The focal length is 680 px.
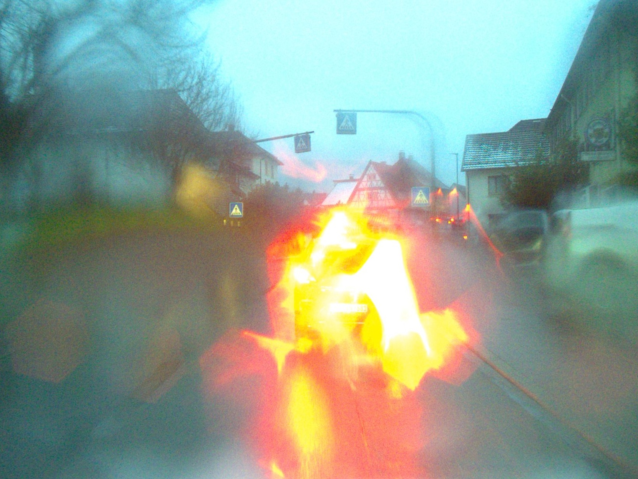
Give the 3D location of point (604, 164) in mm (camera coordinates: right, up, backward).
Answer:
(10329, 2597, -24550)

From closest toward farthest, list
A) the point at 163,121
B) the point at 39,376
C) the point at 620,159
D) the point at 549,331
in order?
1. the point at 39,376
2. the point at 549,331
3. the point at 620,159
4. the point at 163,121

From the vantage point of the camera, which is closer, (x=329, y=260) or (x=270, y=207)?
(x=329, y=260)

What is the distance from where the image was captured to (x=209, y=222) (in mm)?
40541

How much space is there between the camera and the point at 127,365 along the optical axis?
7769 millimetres

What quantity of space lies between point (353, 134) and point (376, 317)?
1886cm

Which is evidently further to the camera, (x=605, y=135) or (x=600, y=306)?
(x=605, y=135)

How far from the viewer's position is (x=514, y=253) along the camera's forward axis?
22192 mm

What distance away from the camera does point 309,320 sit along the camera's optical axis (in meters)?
9.39

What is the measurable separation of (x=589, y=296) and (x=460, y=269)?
15.1 m

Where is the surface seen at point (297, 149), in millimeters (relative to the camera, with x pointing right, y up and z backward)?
(-1138, 4395, -34566)

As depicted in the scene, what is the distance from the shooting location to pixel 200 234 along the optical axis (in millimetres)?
43917

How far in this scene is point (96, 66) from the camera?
556 inches

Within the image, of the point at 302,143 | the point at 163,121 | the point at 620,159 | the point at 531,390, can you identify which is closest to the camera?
the point at 531,390

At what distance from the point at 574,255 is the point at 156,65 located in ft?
27.7

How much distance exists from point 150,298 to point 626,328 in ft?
33.0

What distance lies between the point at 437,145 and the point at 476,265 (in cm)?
483

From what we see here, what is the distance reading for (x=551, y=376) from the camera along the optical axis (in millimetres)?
7275

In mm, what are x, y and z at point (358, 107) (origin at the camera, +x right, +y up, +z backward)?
(1583, 5101, -27332)

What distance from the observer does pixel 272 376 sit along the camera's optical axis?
723cm

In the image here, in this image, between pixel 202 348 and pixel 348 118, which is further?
pixel 348 118

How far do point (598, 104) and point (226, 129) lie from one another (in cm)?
1439

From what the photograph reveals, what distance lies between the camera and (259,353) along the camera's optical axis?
8.72 meters
